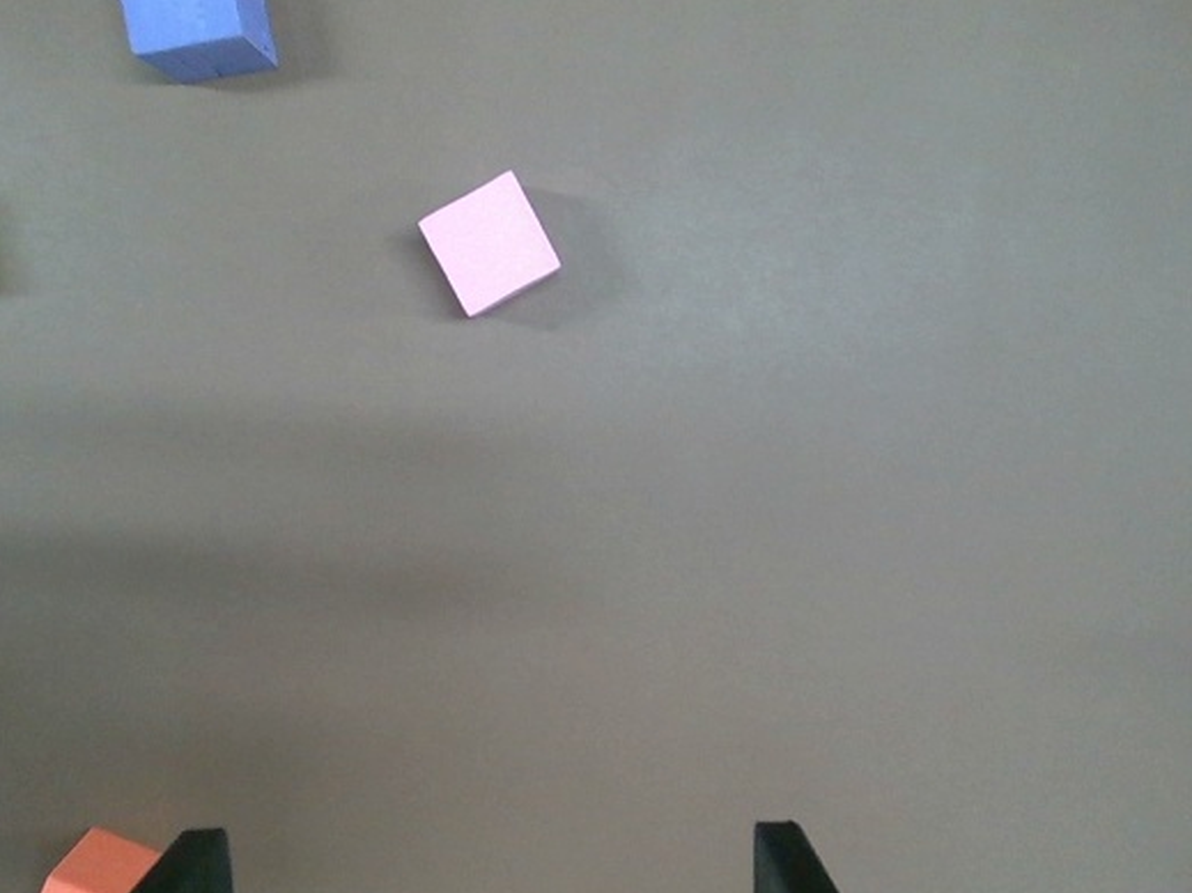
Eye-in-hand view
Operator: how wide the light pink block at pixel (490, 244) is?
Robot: I'd estimate 2.3 inches.
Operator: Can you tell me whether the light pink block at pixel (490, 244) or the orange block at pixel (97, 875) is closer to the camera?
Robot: The light pink block is nearer.
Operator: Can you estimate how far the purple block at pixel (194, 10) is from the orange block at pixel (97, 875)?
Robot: Around 21.3 inches, point to point.
